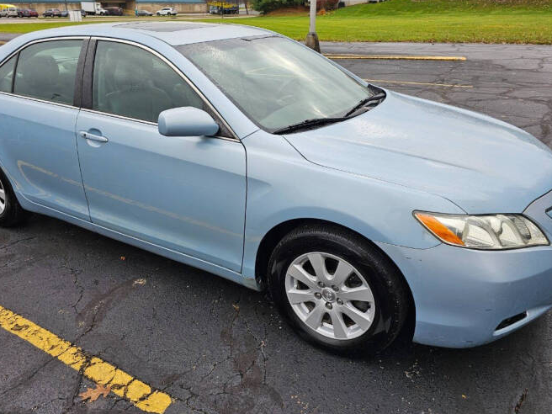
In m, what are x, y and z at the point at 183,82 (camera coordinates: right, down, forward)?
(-0.53, -0.72, 2.65)

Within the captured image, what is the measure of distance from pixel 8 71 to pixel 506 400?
388cm

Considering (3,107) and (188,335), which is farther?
(3,107)

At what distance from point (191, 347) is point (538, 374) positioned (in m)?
1.77

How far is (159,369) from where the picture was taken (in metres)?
2.41

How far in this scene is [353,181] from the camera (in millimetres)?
2144

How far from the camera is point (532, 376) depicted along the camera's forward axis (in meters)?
2.36

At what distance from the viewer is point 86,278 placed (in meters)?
3.21

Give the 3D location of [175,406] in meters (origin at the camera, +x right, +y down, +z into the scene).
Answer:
(-0.47, 0.93, 2.18)

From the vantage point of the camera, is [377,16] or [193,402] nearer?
[193,402]

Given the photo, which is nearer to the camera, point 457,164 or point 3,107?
point 457,164

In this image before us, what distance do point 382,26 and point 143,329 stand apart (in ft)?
87.1

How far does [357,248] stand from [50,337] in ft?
5.94

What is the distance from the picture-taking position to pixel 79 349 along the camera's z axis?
2547mm

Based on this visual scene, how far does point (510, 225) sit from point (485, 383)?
82 cm

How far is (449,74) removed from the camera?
34.5 ft

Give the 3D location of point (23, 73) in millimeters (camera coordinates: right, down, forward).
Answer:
(-1901, -1002, 3394)

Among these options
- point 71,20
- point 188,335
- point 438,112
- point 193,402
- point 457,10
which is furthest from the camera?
point 71,20

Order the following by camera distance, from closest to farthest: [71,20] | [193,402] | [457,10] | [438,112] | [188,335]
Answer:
[193,402], [188,335], [438,112], [457,10], [71,20]

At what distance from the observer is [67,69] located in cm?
315

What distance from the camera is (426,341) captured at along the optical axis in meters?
2.23

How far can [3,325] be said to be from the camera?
108 inches

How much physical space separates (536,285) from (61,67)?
10.4 ft
